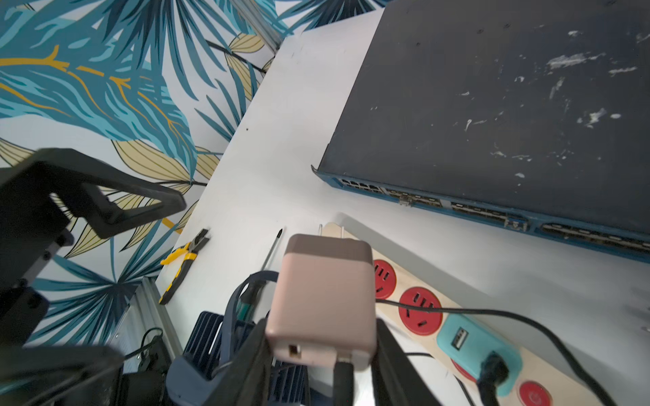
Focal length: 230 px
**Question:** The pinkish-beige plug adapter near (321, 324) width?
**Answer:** 3.9 cm.

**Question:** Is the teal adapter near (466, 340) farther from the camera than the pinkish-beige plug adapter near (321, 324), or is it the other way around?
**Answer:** The teal adapter.

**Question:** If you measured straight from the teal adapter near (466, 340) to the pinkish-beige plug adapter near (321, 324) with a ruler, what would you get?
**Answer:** 11.8 cm.

